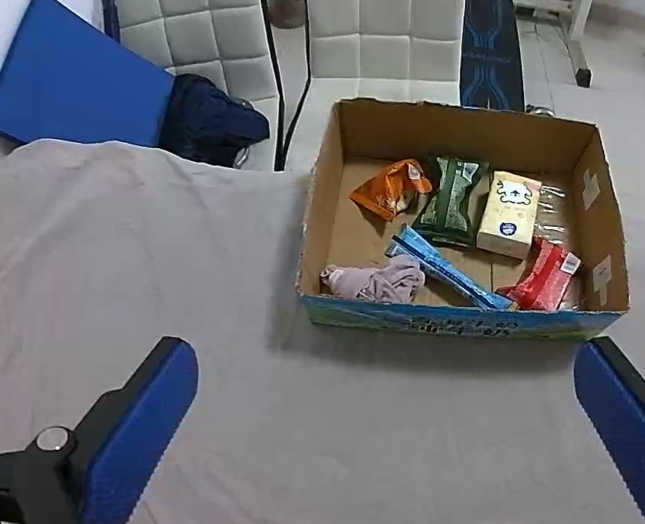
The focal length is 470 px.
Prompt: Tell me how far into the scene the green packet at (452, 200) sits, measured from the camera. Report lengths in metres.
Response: It's about 0.506 m away.

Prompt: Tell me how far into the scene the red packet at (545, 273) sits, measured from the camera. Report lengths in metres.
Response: It's about 0.459 m away.

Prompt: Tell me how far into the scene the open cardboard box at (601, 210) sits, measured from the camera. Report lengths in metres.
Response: It's about 0.444 m away.

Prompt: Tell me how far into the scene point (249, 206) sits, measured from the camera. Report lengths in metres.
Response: It's about 0.583 m away.

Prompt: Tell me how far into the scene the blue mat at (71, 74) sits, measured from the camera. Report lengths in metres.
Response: It's about 0.739 m away.

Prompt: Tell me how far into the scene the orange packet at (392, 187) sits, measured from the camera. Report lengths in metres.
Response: It's about 0.523 m away.

